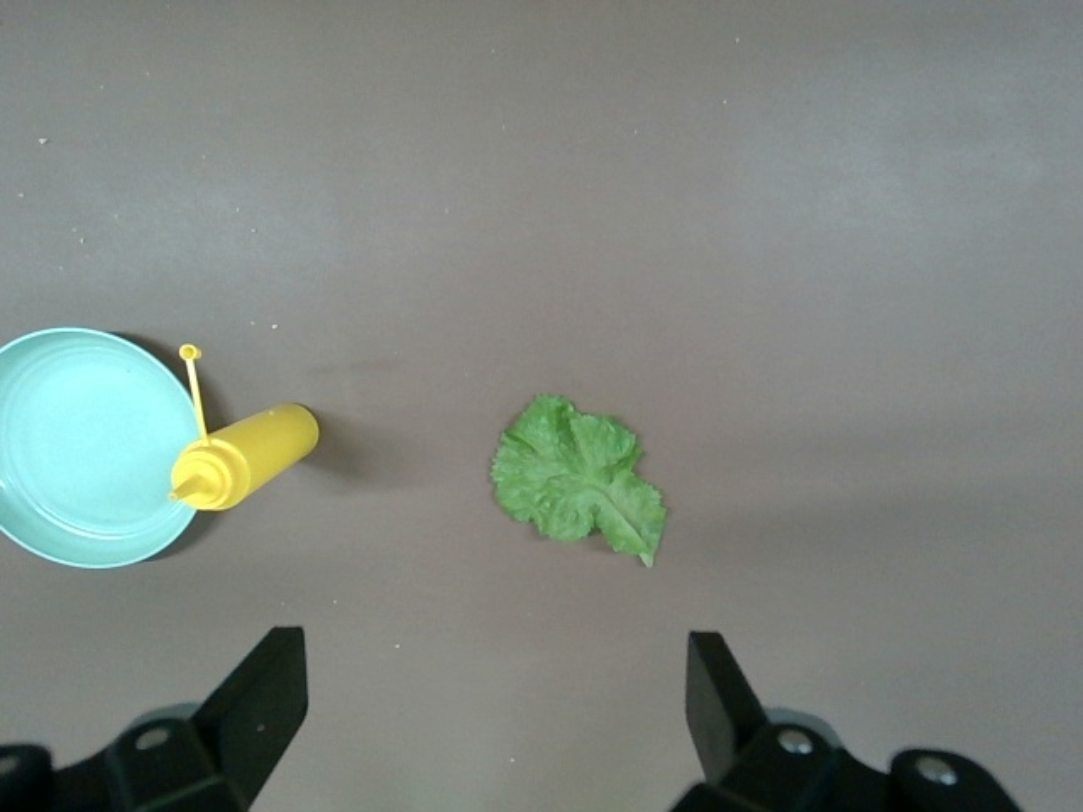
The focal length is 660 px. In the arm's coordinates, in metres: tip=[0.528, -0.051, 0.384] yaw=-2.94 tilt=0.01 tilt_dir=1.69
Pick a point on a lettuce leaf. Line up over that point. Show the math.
Lettuce leaf: at (562, 474)
Spot straight below the gripper: (528, 422)
Offset right in the picture ≈ 0.027 m
Offset up in the picture ≈ -0.044 m
Picture right, in the arm's axes = (cos(yaw), sin(yaw)) = (cos(-2.94), sin(-2.94)) = (-0.980, -0.200)
Picture up, in the arm's axes = (-sin(yaw), cos(yaw)) = (0.200, -0.980)
Move = offset right × picture right + offset up × picture up = 0.027 × (-0.980, -0.200) + (-0.044) × (0.200, -0.980) = (-0.035, 0.038) m
Target = tip + move = (0.528, -0.051) + (-0.035, 0.038) = (0.493, -0.013) m
Distance to move = √((-0.035)² + 0.038²) = 0.052 m
Lined up to begin with (within 0.02 m)? 0.052 ≥ 0.02, so no
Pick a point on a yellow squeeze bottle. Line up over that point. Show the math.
Yellow squeeze bottle: at (234, 460)
Spot straight below the gripper: (528, 422)
Offset right in the picture ≈ -0.181 m
Offset up in the picture ≈ -0.003 m
Picture right, in the arm's axes = (cos(yaw), sin(yaw)) = (cos(-2.94), sin(-2.94)) = (-0.980, -0.200)
Picture up, in the arm's axes = (-sin(yaw), cos(yaw)) = (0.200, -0.980)
Move = offset right × picture right + offset up × picture up = -0.181 × (-0.980, -0.200) + (-0.003) × (0.200, -0.980) = (0.177, 0.039) m
Target = tip + move = (0.528, -0.051) + (0.177, 0.039) = (0.705, -0.012) m
Distance to move = √(0.177² + 0.039²) = 0.181 m
Lined up to begin with (within 0.02 m)? 0.181 ≥ 0.02, so no
